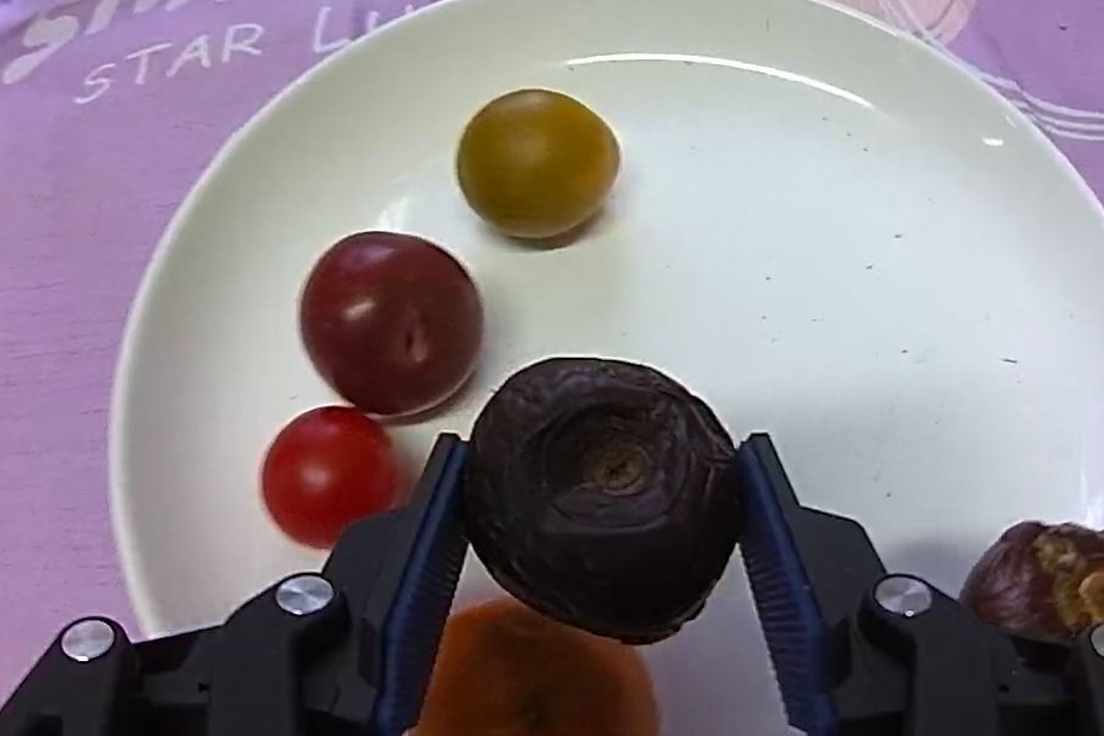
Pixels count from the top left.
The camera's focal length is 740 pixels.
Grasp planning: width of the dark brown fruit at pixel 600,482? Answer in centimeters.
4.2
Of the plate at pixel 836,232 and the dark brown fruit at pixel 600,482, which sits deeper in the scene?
plate
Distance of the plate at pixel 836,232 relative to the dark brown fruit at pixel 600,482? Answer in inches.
4.9
